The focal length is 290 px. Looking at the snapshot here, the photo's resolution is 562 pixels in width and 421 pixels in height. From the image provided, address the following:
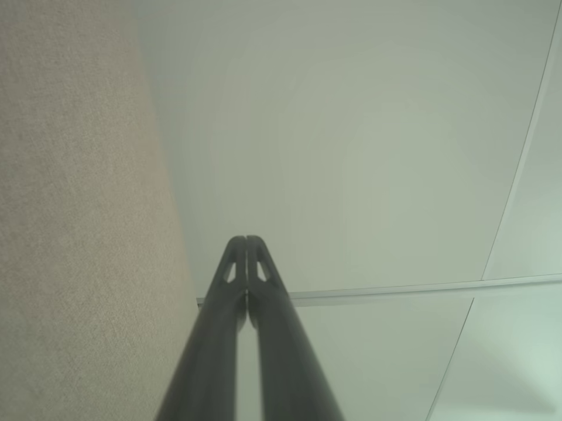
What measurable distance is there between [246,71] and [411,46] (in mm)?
386

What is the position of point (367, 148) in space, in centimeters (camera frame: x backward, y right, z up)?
(-80.3, 22.9, 16.7)

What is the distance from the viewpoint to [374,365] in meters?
1.162

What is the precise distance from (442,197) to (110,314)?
2.940ft

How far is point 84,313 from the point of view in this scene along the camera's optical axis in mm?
200

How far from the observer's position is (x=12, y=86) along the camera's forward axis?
0.503ft

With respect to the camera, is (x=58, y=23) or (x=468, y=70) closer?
(x=58, y=23)

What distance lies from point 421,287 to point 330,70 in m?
0.767

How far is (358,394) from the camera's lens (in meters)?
1.179

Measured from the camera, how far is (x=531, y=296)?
996mm

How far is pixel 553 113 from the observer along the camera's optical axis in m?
0.737

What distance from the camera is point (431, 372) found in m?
1.111

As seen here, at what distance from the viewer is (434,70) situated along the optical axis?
72.1 cm

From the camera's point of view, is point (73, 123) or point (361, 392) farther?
point (361, 392)

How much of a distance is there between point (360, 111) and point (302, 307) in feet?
2.215

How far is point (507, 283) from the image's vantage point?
1.001 metres

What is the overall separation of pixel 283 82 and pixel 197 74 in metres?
0.213

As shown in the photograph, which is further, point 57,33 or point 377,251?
point 377,251

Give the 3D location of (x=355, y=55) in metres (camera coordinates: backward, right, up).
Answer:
(-0.705, 0.174, 0.367)

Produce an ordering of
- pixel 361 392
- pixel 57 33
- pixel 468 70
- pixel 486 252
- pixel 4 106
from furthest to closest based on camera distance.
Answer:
1. pixel 361 392
2. pixel 486 252
3. pixel 468 70
4. pixel 57 33
5. pixel 4 106

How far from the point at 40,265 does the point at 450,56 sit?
865 millimetres

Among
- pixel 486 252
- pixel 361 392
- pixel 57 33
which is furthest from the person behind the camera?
pixel 361 392

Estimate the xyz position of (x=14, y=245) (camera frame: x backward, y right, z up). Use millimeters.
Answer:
(-146, -155, -20)
